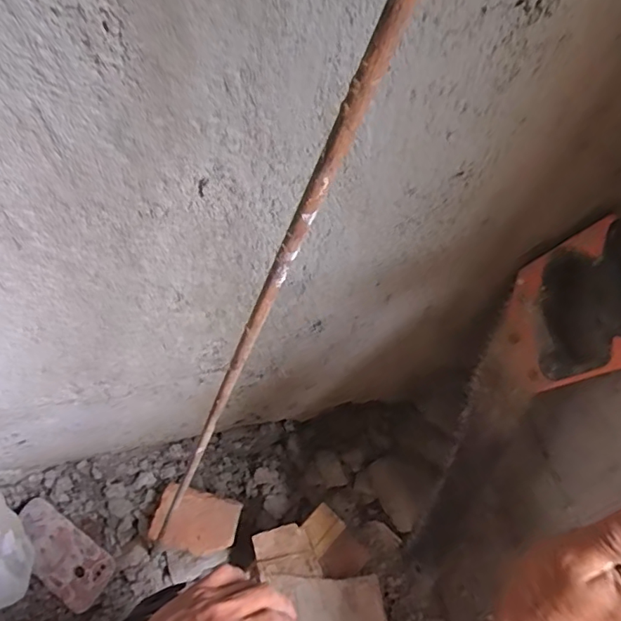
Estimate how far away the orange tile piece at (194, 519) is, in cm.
68.3
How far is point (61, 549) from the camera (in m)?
0.692
